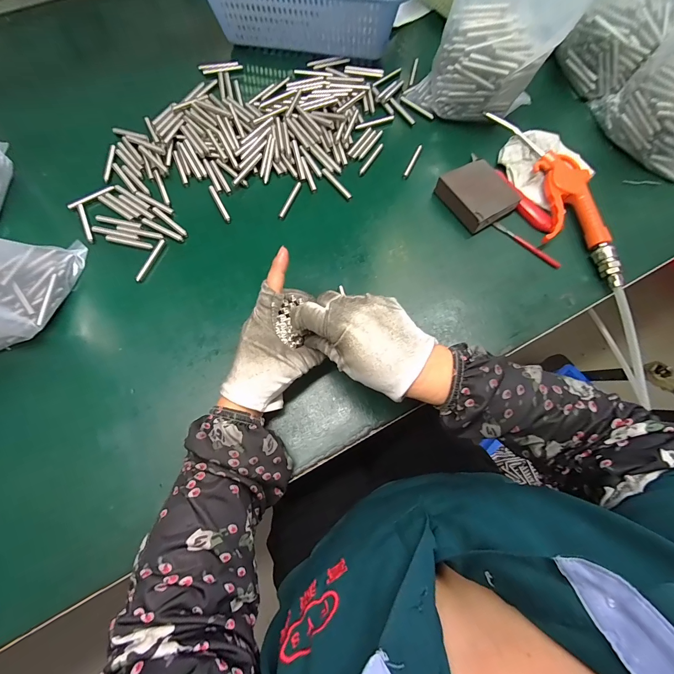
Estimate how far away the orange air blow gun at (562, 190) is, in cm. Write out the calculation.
Edge pixels: (485, 113), (623, 286)
Actual size: about 28.1 cm
Apparent size = sqrt((623 - 485)^2 + (286 - 113)^2) = 221 px
Focal length: about 330 px
Depth = focal length * actual size / apparent size = 330 * 28.1 / 221 = 42.0 cm
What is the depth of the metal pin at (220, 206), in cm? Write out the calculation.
Edge pixels: (209, 185), (229, 223)
Actual size: about 5.4 cm
Apparent size = sqrt((229 - 209)^2 + (223 - 185)^2) = 43 px
Depth = focal length * actual size / apparent size = 330 * 5.4 / 43 = 41.4 cm
